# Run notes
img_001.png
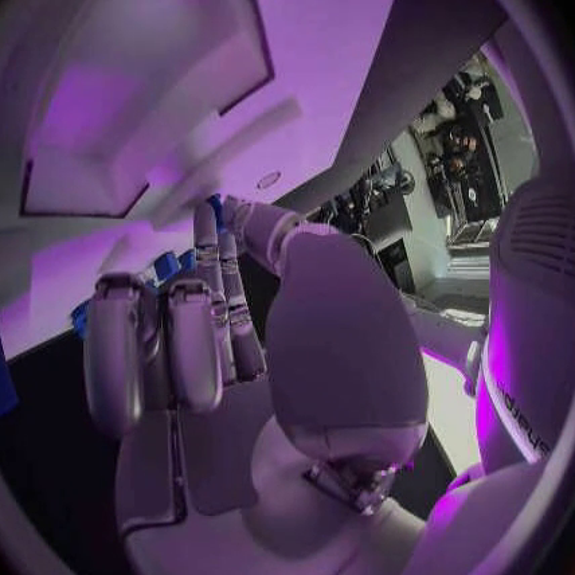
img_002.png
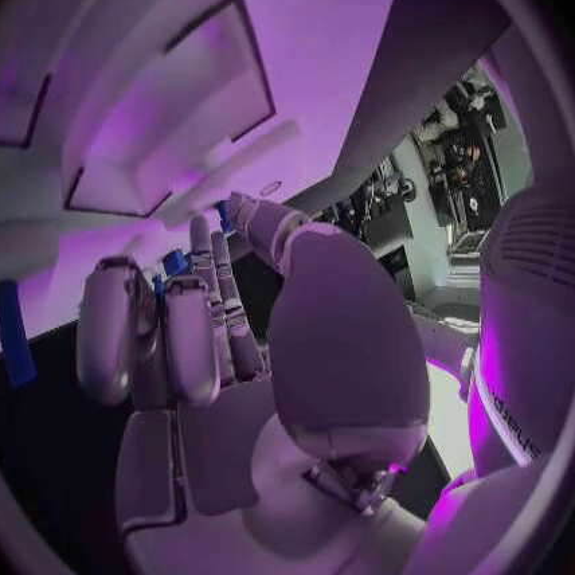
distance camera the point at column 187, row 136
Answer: 46 millimetres.
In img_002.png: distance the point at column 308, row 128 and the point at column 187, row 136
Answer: 90 millimetres.
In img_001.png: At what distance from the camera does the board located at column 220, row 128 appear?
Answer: 66 millimetres.
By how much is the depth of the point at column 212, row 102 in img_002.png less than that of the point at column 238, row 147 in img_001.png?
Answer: 44 millimetres.
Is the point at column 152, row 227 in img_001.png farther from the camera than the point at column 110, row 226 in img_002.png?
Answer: Yes.
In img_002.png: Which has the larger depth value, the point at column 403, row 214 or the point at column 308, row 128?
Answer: The point at column 403, row 214.
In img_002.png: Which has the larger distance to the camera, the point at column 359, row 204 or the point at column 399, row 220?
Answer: The point at column 399, row 220.
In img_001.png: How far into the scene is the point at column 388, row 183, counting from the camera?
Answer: 1277 millimetres.
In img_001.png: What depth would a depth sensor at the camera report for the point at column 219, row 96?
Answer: 37 millimetres.
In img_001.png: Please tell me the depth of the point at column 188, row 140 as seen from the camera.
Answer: 59 millimetres.
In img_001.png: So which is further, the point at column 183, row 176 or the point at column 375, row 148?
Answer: The point at column 375, row 148.
